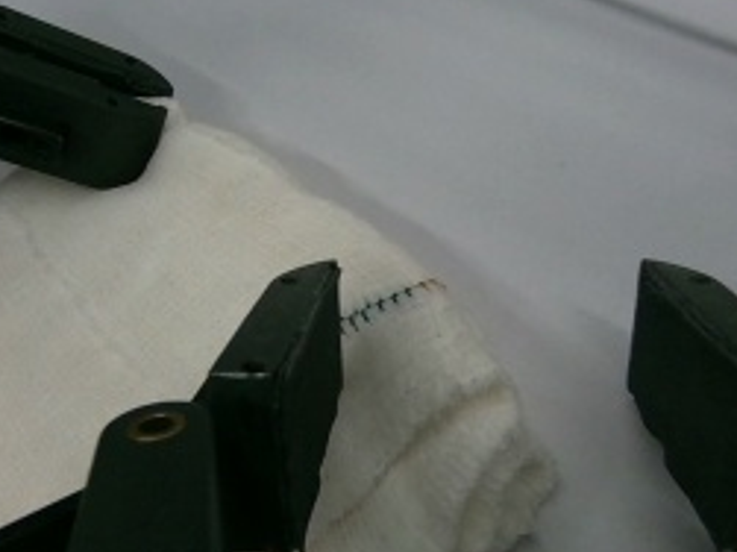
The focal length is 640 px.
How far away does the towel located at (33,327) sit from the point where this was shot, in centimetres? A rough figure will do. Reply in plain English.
The towel located at (33,327) lies at roughly 13 cm from the camera.
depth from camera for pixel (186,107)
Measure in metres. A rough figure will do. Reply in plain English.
The depth of pixel (186,107) is 0.18 m.
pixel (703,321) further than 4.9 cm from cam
yes
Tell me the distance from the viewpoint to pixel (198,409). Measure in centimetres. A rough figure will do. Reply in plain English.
The z-distance from the camera to pixel (198,409) is 7 cm.
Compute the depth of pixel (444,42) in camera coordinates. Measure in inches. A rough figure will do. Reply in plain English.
Pixel (444,42) sits 7 in from the camera.
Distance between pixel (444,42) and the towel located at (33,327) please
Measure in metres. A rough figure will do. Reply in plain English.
The distance from pixel (444,42) to the towel located at (33,327) is 0.12 m.
